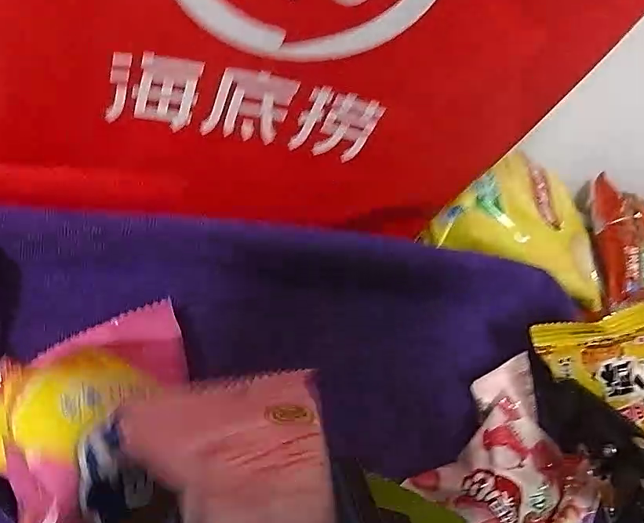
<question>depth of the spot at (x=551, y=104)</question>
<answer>17.2 cm</answer>
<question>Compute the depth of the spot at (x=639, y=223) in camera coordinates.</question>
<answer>40.3 cm</answer>
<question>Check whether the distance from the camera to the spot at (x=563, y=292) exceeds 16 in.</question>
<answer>No</answer>
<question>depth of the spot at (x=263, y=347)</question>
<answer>20.2 cm</answer>
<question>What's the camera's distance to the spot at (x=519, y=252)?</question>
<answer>28.0 cm</answer>
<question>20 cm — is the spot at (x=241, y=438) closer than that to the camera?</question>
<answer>Yes</answer>
